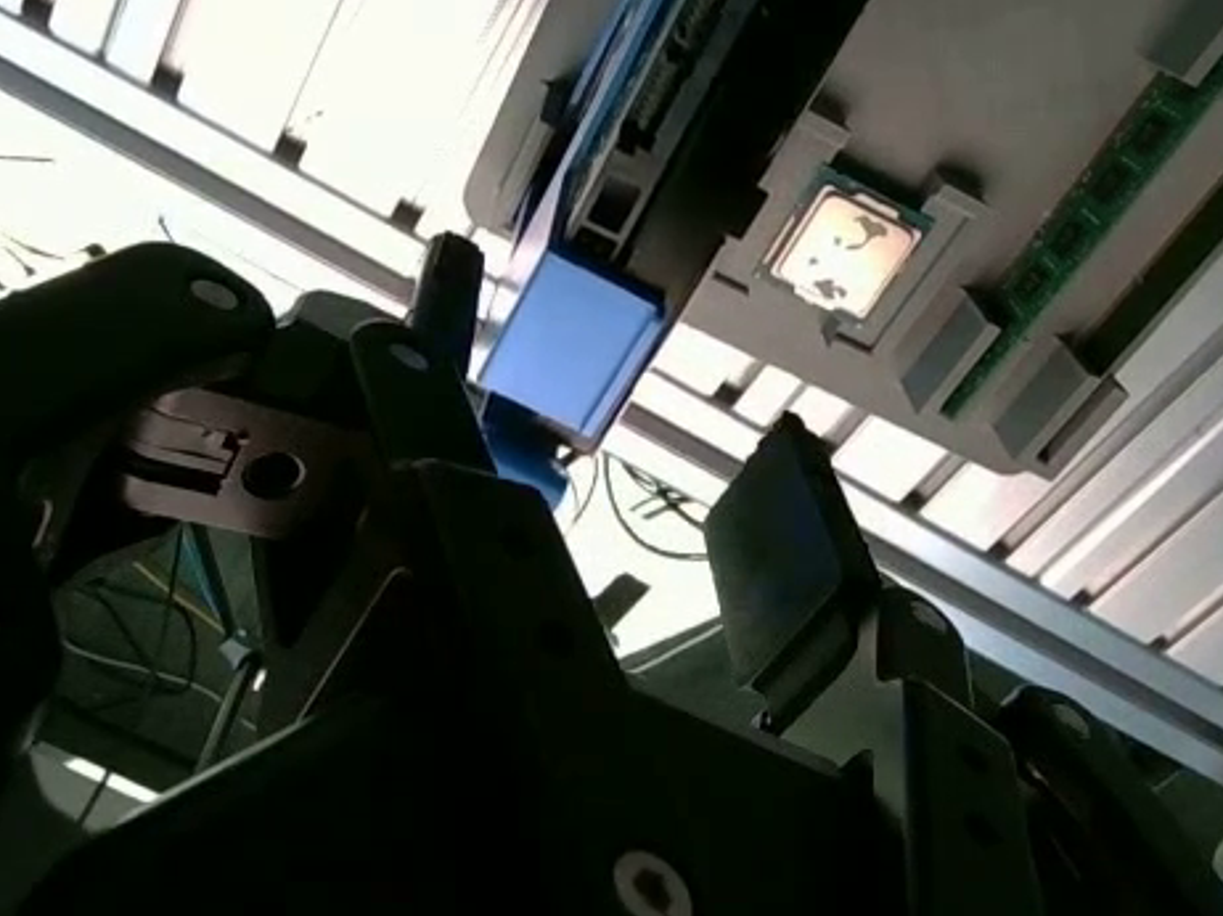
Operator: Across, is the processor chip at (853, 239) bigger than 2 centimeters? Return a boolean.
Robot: true
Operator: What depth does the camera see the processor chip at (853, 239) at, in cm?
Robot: Close to 29.9 centimeters.
